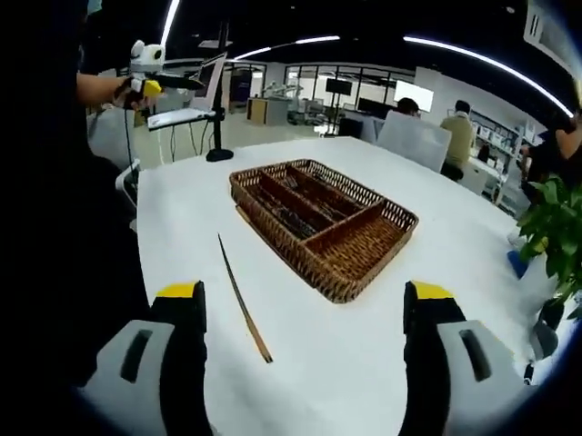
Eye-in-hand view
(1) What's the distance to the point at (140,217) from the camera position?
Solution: 313 millimeters
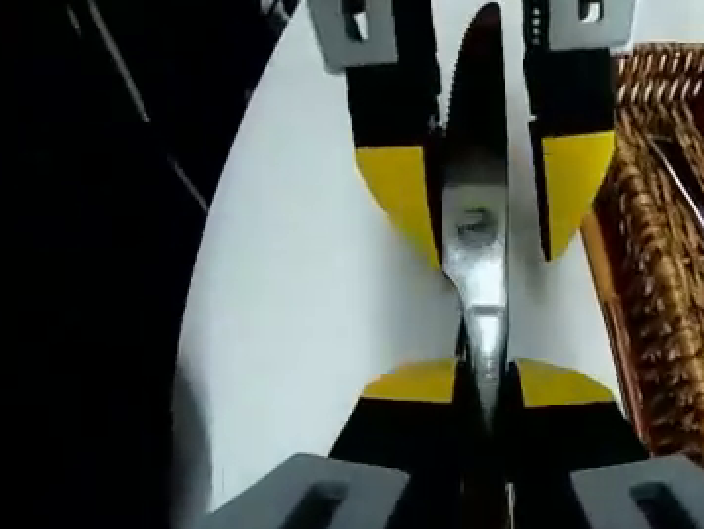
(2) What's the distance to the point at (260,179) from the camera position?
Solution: 267 millimeters
